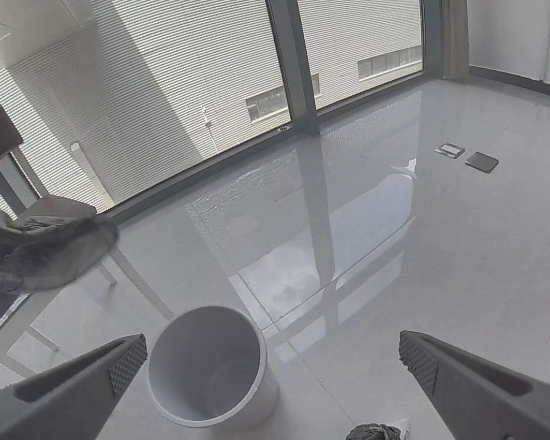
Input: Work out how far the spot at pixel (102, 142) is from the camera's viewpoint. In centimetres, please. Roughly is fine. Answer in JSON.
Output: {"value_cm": 107}
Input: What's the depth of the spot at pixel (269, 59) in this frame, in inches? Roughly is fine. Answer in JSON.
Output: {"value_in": 51}
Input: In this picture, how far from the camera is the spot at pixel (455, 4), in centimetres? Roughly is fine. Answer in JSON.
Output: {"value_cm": 144}
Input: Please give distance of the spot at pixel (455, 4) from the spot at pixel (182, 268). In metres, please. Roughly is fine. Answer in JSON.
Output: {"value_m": 2.57}
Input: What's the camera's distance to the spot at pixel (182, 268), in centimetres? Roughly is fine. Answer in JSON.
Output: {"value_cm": 92}
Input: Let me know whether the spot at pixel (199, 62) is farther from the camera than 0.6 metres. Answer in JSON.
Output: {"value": true}
